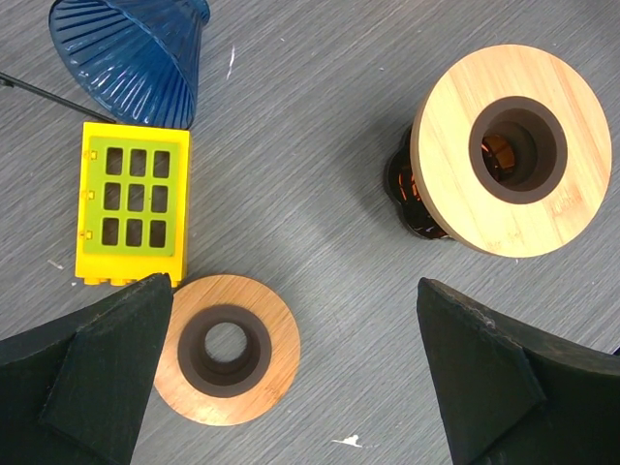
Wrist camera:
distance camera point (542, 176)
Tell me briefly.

The distance between the lens and point (542, 176) is 24.1 centimetres.

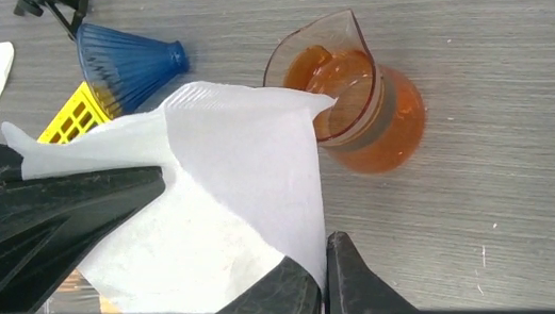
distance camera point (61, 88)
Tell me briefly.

The distance between the lens and point (61, 88) is 56.1 centimetres.

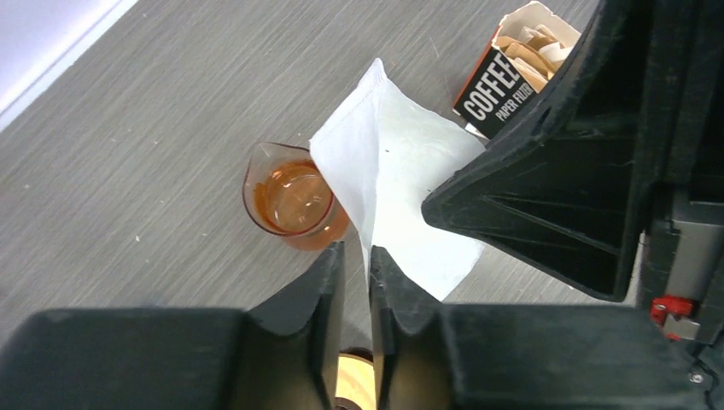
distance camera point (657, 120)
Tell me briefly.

The distance between the lens and point (657, 120) is 7.5 centimetres.

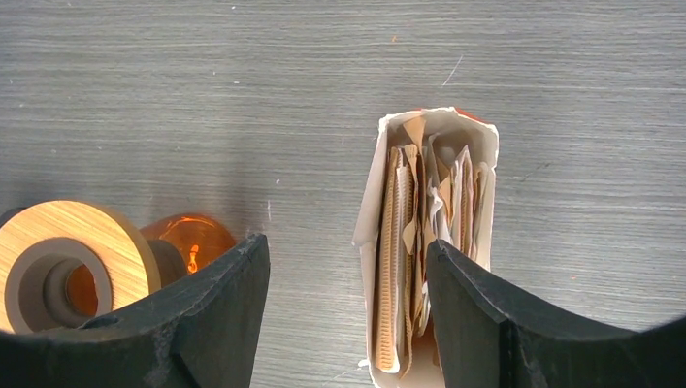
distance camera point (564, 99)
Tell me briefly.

The distance between the lens and point (564, 99) is 31.7 centimetres.

